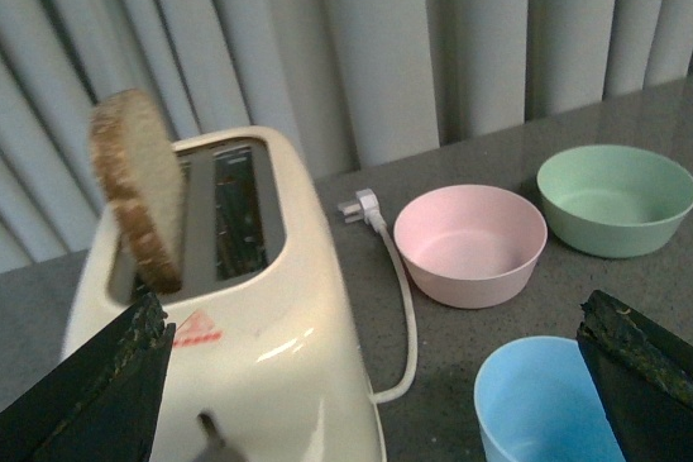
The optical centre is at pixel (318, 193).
> Along the camera axes (x right, y down, z forward), how far is the toaster from the camera in each direction? Give signed values in cm.
[-2.0, 6.4, 19.2]
> What would the camera-frame (x right, y down, z forward) coordinates of the blue cup be, in cm, if you shifted the origin to the gripper's fingertips?
[10.6, 8.2, 17.3]
> Measured from the gripper fingertips, where does the bread slice sit? Use cm and the camera axes x right, y down, z forward, and give x, y, z.
[-9.8, -3.3, 14.6]
